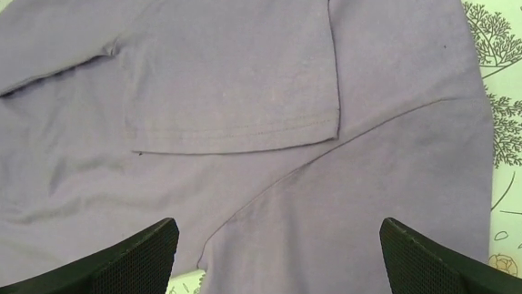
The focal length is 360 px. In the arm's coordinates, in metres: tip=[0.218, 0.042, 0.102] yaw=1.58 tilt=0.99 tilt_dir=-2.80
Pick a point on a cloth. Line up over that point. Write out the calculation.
Cloth: at (284, 112)
Spot straight below the gripper: (344, 215)
Offset right in the picture ≈ -0.042 m
Offset up in the picture ≈ 0.071 m
Picture right, in the arm's axes = (cos(yaw), sin(yaw)) = (cos(1.58), sin(1.58)) = (-0.009, 1.000)
Picture up, in the arm's axes = (-sin(yaw), cos(yaw)) = (-1.000, -0.009)
Move = offset right × picture right + offset up × picture up = -0.042 × (-0.009, 1.000) + 0.071 × (-1.000, -0.009) = (-0.071, -0.043) m
Goal = tip + move = (0.218, 0.042) + (-0.071, -0.043) = (0.147, -0.001) m
Distance to move = √((-0.071)² + (-0.043)²) = 0.083 m
Lined up to begin with (within 0.02 m)? 0.083 ≥ 0.02, so no
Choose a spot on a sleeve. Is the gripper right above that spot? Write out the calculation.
Sleeve: at (65, 24)
Spot straight below the gripper: (344, 215)
Offset right in the picture ≈ -0.291 m
Offset up in the picture ≈ 0.190 m
Picture right, in the arm's axes = (cos(yaw), sin(yaw)) = (cos(1.58), sin(1.58)) = (-0.009, 1.000)
Picture up, in the arm's axes = (-sin(yaw), cos(yaw)) = (-1.000, -0.009)
Move = offset right × picture right + offset up × picture up = -0.291 × (-0.009, 1.000) + 0.190 × (-1.000, -0.009) = (-0.187, -0.293) m
Goal = tip + move = (0.218, 0.042) + (-0.187, -0.293) = (0.031, -0.251) m
Distance to move = √((-0.187)² + (-0.293)²) = 0.348 m
Lined up (within 0.02 m)? 0.348 ≥ 0.02, so no
